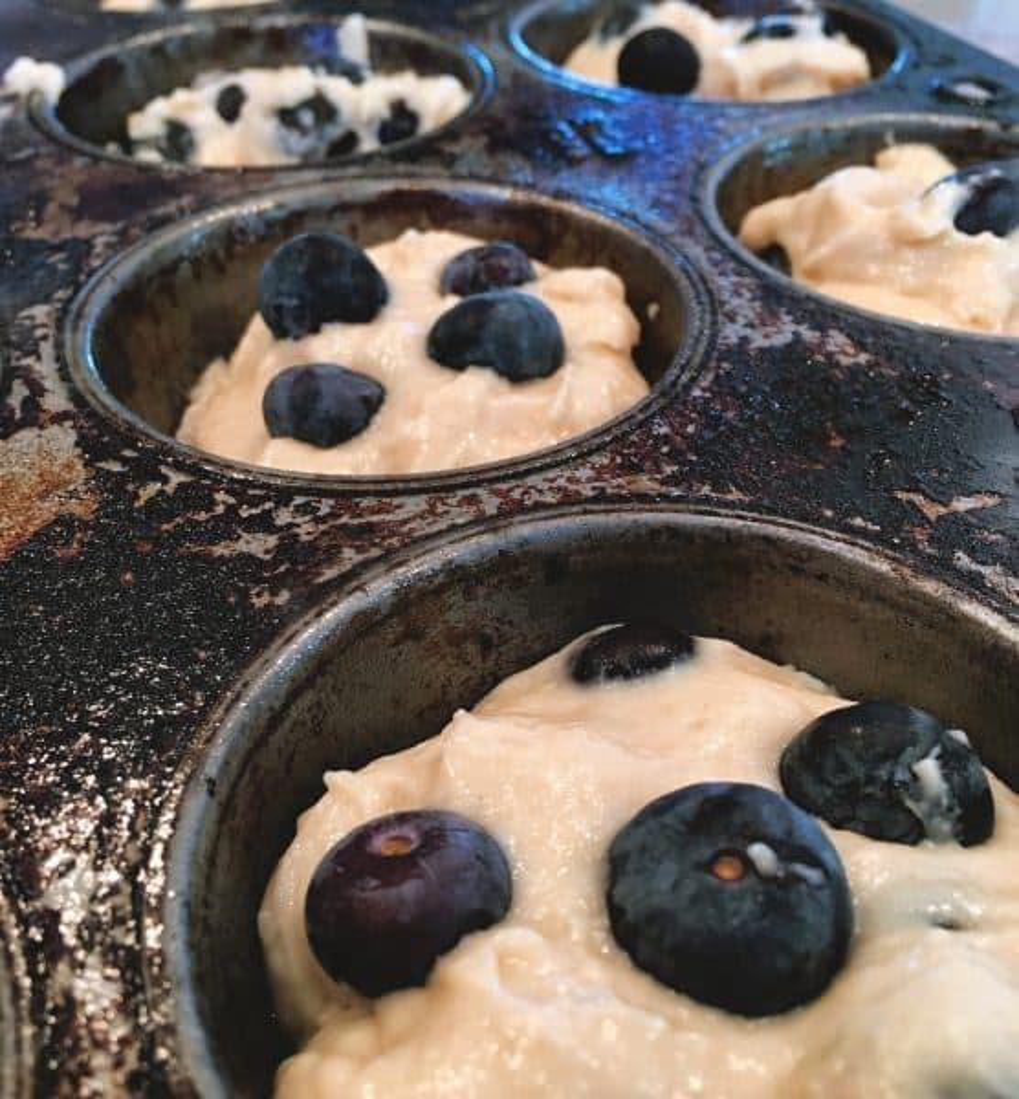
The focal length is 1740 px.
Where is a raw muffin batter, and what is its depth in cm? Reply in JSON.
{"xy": [420, 383], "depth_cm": 18.3}
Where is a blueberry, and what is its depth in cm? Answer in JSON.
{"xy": [730, 898], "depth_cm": 12.5}
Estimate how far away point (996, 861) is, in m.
0.136
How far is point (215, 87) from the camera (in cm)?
25.8
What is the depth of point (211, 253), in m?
0.204
